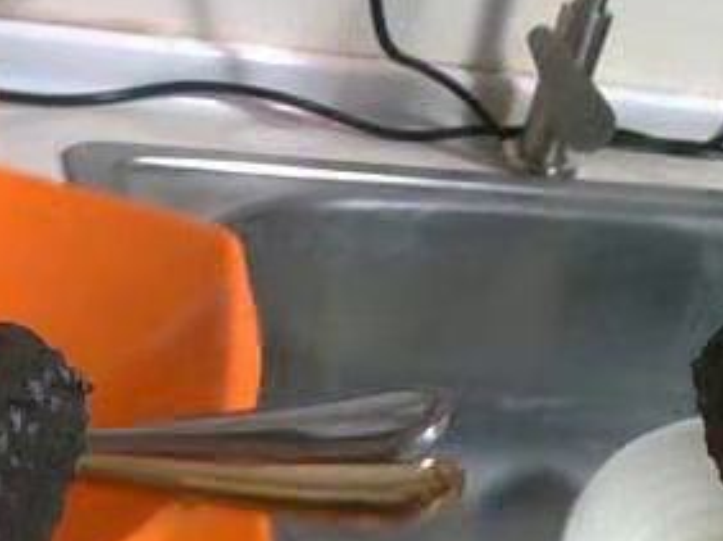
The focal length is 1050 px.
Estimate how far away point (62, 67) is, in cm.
50.8
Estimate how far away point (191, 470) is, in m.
0.168
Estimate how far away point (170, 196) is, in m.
0.440
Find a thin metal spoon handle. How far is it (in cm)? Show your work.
Location: (311, 491)
Edge pixels: (149, 488), (459, 493)
Apparent span = sqrt((459 - 149)**2 + (493 - 488)**2) = 310 px
True span ~ 5.1 cm
Distance = focal length * true span / apparent span = 1050 * 5.1 / 310 = 17.3 cm
